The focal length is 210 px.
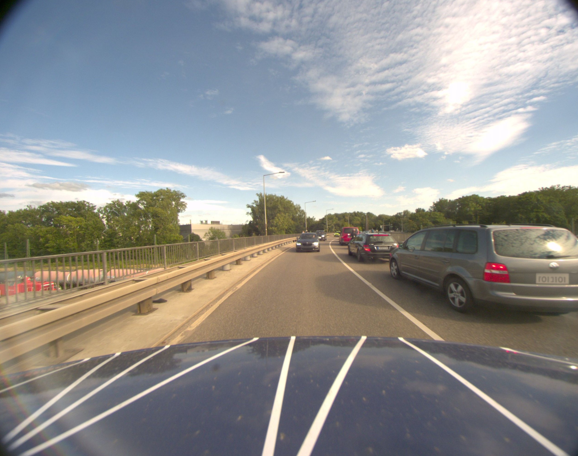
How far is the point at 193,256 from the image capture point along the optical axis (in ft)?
34.3

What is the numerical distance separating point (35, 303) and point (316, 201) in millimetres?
47426

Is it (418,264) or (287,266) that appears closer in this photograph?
(418,264)

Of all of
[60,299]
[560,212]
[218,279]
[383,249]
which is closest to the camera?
[60,299]

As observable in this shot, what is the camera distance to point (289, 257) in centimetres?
1332

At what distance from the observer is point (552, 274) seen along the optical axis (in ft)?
9.34

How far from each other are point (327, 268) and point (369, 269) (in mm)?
1790

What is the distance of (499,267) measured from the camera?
125 inches

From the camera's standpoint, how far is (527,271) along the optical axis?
117 inches

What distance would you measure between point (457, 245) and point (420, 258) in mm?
1217

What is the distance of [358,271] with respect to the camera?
27.9 feet

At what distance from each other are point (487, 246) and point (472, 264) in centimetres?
37

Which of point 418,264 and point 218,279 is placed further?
point 218,279

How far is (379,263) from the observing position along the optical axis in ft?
33.9

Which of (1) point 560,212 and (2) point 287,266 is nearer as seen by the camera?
(2) point 287,266

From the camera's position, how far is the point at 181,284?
444 centimetres

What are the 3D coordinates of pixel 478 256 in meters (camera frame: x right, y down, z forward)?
(3.13, 0.47, 3.38)

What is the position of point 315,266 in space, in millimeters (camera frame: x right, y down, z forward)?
(1209, 1780, 9552)

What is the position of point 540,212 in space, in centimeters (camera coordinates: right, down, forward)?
(9186, -559, 7454)

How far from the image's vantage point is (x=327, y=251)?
53.9 ft

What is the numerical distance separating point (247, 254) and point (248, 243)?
30.0 ft

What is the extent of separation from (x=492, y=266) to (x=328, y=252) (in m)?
12.9

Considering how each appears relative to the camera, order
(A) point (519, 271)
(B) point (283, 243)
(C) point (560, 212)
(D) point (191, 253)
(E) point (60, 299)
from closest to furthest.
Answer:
(A) point (519, 271) → (E) point (60, 299) → (D) point (191, 253) → (B) point (283, 243) → (C) point (560, 212)
